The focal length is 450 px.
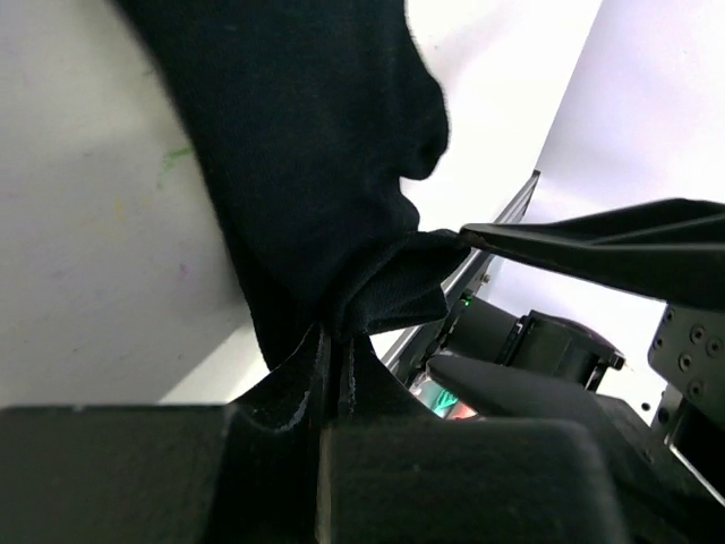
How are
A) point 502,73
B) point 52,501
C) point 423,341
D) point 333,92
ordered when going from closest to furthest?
1. point 52,501
2. point 333,92
3. point 502,73
4. point 423,341

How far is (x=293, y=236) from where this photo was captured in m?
0.131

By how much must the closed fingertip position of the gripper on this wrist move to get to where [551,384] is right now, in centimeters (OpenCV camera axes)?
(7.4, 2.2, 0.8)

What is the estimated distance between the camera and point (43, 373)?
9.1cm

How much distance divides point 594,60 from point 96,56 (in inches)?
22.56

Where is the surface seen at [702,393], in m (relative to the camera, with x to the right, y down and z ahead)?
(0.106, 0.037, 0.136)

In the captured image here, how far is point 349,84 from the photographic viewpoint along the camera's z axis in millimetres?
124

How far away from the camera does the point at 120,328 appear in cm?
10.3

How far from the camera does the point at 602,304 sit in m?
0.669

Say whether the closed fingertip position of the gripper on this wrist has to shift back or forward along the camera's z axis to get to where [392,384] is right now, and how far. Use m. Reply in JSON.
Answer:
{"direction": "back", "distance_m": 0.060}

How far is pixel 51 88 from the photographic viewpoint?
0.069 metres

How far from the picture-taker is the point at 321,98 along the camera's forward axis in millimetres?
117

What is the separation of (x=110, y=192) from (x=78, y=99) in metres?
0.018

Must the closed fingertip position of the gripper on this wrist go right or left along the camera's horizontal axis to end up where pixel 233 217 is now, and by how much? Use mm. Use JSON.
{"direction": "left", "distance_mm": 27}

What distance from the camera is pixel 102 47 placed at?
2.85 inches

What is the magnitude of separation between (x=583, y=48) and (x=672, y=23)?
0.271 feet

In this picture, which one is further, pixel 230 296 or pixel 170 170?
pixel 230 296

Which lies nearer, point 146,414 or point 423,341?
point 146,414

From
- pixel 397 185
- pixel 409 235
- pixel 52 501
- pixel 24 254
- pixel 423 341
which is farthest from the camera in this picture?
pixel 423 341

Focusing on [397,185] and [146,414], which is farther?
[397,185]

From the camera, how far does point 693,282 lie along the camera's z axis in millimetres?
101

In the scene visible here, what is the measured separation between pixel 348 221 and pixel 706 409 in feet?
0.412

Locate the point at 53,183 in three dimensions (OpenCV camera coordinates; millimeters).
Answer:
(-53, -16, 76)

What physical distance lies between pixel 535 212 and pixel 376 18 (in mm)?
594

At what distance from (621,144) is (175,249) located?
581mm

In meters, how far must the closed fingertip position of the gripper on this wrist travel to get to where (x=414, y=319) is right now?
0.031

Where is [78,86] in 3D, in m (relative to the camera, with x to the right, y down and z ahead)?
(-0.046, -0.031, 0.072)
